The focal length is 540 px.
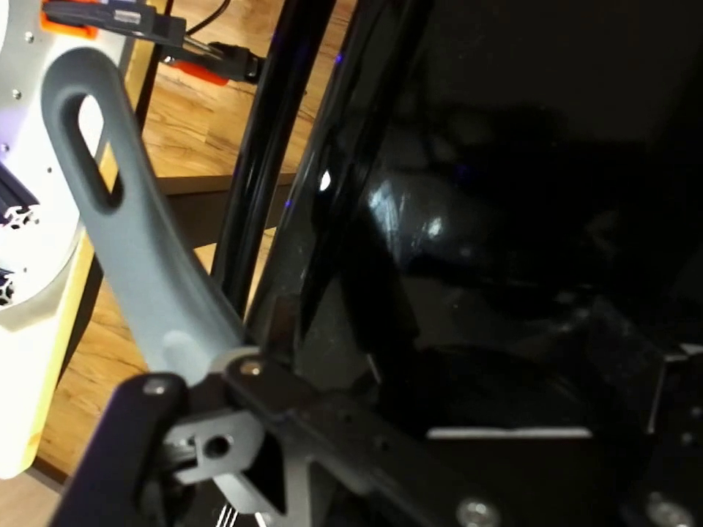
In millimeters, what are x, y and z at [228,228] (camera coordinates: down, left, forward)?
(-22, 75, 327)

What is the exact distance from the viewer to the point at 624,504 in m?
0.078

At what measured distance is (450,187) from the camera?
0.216 m

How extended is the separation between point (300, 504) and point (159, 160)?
1294mm

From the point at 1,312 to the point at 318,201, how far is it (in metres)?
0.337

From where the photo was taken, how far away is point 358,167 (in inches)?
8.81

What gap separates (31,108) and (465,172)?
12.88 inches

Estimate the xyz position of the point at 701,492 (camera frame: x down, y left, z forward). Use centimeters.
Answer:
(3.1, -4.8, 7.3)

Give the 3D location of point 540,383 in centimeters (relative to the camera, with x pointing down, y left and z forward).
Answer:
(4.9, -7.7, 21.9)

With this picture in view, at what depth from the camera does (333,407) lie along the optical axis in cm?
9.5

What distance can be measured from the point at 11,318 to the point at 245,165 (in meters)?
0.257

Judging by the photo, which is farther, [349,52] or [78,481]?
[349,52]

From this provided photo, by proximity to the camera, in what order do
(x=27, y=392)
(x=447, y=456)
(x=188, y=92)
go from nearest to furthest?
(x=447, y=456), (x=27, y=392), (x=188, y=92)

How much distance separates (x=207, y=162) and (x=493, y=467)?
1242 millimetres

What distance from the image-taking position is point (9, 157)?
0.392 metres

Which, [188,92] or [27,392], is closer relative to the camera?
[27,392]

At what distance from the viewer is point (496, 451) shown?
3.67 inches

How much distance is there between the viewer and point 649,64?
0.190 m

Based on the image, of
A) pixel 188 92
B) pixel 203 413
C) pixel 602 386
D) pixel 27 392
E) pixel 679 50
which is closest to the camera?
pixel 203 413

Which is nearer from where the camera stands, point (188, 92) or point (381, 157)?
point (381, 157)

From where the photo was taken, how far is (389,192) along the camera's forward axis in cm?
22.3

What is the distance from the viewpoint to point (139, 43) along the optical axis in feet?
1.189

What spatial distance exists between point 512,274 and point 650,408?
0.090m
